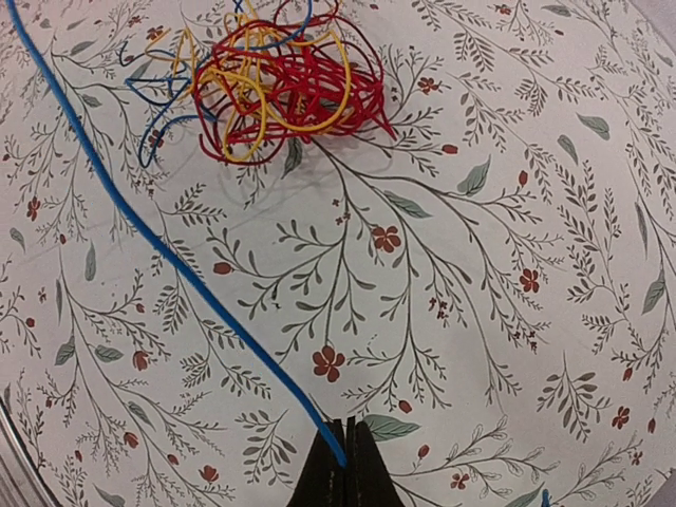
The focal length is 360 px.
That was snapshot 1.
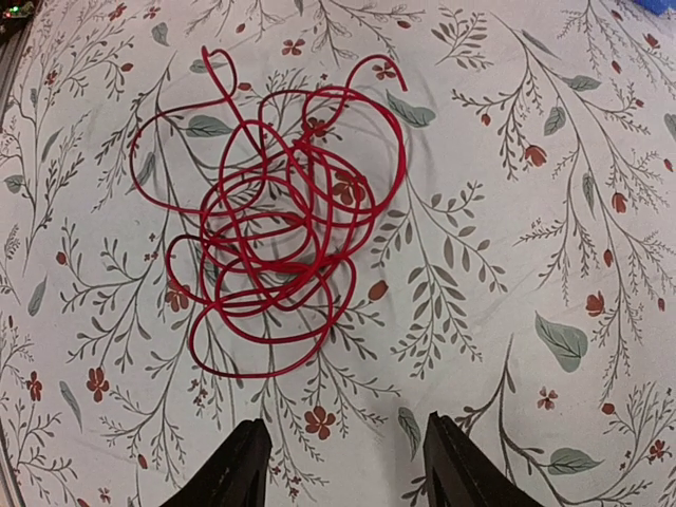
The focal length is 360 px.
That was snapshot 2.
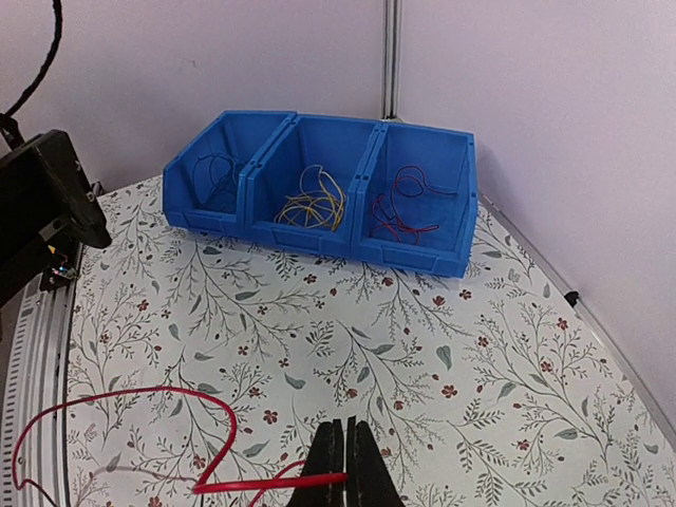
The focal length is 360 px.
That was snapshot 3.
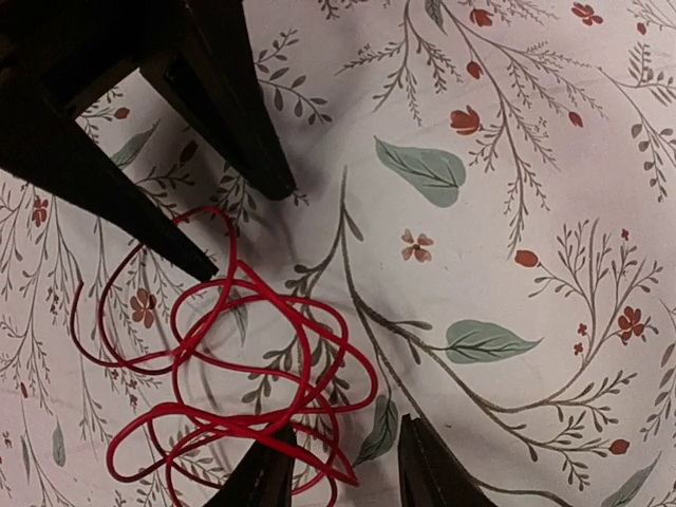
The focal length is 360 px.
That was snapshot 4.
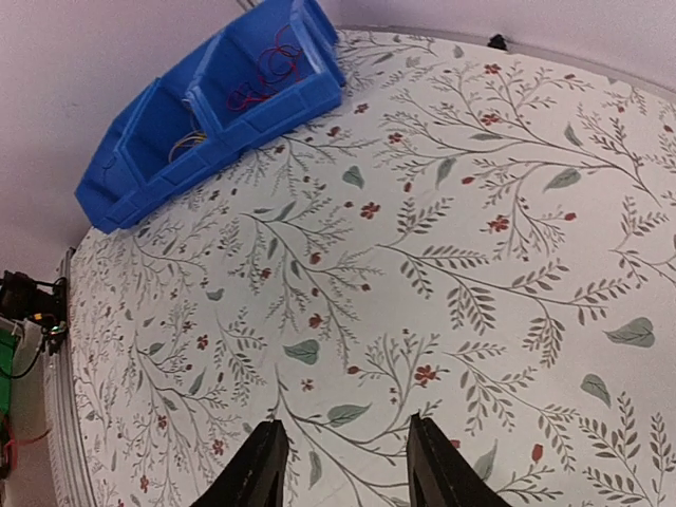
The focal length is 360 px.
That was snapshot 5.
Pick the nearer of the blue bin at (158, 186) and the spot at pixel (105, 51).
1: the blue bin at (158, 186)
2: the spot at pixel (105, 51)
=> 1: the blue bin at (158, 186)
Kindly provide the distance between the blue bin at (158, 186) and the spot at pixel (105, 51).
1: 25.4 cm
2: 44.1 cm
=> 2: 44.1 cm
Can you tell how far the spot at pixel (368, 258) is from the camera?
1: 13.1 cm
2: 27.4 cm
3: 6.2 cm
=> 2: 27.4 cm
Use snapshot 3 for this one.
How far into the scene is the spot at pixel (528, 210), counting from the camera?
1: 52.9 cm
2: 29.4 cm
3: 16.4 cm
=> 1: 52.9 cm
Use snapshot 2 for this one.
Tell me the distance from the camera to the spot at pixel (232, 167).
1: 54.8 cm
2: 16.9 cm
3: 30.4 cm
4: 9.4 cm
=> 2: 16.9 cm
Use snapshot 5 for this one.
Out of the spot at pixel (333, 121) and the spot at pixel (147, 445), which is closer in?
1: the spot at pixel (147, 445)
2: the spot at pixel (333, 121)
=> 1: the spot at pixel (147, 445)
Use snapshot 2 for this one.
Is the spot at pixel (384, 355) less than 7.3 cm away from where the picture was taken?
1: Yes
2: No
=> 2: No
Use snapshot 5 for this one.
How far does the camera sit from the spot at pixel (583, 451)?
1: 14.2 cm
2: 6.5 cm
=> 1: 14.2 cm
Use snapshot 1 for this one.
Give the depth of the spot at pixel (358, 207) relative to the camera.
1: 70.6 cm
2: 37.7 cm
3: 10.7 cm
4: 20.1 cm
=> 4: 20.1 cm
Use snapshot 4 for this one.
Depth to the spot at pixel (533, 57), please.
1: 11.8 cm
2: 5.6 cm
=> 1: 11.8 cm
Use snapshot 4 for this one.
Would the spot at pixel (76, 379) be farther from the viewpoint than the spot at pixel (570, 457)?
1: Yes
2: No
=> 1: Yes
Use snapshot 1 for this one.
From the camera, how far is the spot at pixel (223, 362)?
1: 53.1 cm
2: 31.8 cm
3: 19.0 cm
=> 3: 19.0 cm
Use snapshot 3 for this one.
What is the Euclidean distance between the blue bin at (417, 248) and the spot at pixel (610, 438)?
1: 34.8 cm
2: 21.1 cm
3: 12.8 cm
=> 1: 34.8 cm
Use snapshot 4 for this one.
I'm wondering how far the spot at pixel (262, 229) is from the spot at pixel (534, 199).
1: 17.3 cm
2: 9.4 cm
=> 2: 9.4 cm
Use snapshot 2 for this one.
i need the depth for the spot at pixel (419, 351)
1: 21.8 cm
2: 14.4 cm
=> 2: 14.4 cm
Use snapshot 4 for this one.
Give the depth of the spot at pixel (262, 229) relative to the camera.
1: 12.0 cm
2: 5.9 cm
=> 1: 12.0 cm
